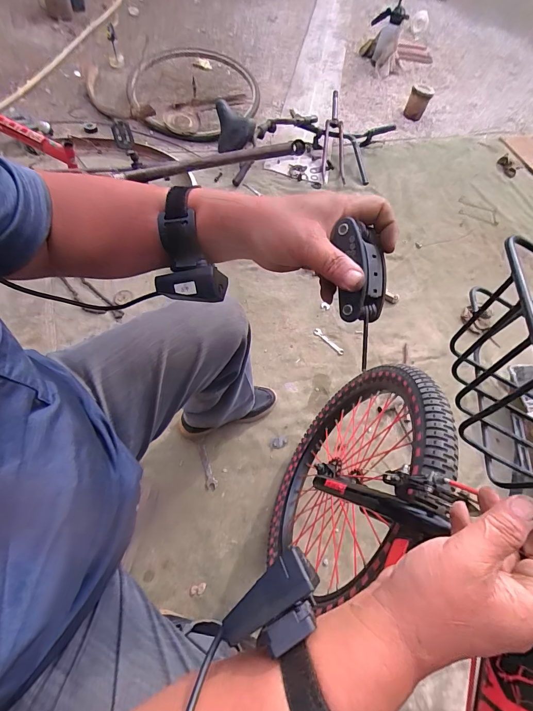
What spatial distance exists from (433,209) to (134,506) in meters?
1.603

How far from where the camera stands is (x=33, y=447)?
28.4 centimetres

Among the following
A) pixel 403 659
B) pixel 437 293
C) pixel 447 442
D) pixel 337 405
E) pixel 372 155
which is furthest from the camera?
pixel 372 155

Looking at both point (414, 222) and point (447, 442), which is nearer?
point (447, 442)

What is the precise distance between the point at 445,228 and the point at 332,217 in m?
1.406

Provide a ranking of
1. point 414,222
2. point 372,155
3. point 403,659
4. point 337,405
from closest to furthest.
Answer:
point 403,659, point 337,405, point 414,222, point 372,155

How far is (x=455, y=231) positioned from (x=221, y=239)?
1.460 meters

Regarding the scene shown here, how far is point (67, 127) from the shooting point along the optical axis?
1.466 metres

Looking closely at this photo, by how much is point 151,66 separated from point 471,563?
230.9cm

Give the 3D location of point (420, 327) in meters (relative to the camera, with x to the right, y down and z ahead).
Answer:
(0.539, -0.097, 1.184)

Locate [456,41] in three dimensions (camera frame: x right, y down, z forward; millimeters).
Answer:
(1108, -1833, 1974)

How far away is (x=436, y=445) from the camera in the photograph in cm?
45.4

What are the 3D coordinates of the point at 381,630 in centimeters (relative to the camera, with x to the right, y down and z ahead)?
(7.1, 16.9, 20.9)

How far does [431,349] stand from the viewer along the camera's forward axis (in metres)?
1.149

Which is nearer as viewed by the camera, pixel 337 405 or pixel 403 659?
pixel 403 659

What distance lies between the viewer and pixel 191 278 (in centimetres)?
33.2

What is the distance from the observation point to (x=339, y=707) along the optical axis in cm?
19.2

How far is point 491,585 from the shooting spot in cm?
19.9

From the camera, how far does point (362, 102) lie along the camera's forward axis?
1.843 meters

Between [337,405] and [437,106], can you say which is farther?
[437,106]

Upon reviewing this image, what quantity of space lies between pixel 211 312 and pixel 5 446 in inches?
11.68

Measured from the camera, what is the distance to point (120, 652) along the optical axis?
0.351m

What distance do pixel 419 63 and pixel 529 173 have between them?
924 millimetres
